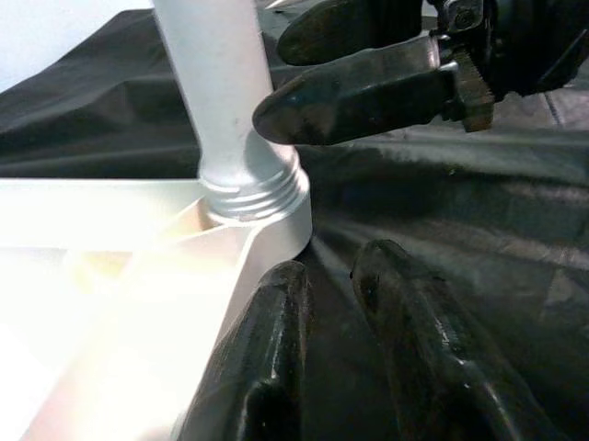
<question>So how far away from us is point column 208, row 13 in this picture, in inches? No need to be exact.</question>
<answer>It's roughly 5 inches from the lens.</answer>
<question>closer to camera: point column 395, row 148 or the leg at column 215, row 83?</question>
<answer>It looks like the leg at column 215, row 83 is nearer.</answer>
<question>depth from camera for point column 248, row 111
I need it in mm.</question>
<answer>That's 152 millimeters.</answer>
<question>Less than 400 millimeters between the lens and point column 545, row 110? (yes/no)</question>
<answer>yes</answer>
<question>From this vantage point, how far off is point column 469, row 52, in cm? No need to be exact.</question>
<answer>It's about 12 centimeters away.</answer>
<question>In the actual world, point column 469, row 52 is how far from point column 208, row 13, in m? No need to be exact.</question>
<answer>Around 0.09 meters.</answer>
